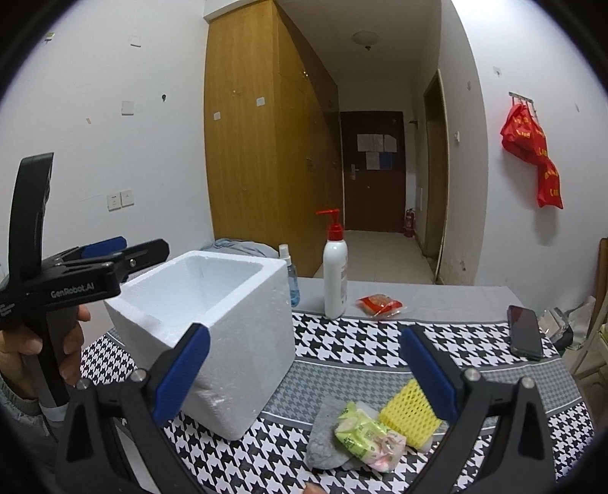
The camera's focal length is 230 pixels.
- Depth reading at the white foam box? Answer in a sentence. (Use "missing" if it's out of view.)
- The depth at the white foam box is 0.18 metres.
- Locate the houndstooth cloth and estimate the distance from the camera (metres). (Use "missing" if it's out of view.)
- (364, 342), 0.36 metres
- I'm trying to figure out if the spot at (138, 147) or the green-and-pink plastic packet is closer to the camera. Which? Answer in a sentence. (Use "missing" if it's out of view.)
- In the depth comparison of the spot at (138, 147) and the green-and-pink plastic packet, the closer one is the green-and-pink plastic packet.
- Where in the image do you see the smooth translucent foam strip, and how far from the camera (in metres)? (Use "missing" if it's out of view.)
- missing
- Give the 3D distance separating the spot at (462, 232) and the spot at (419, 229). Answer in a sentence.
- The segment joining the spot at (462, 232) and the spot at (419, 229) has a length of 1.73 metres.
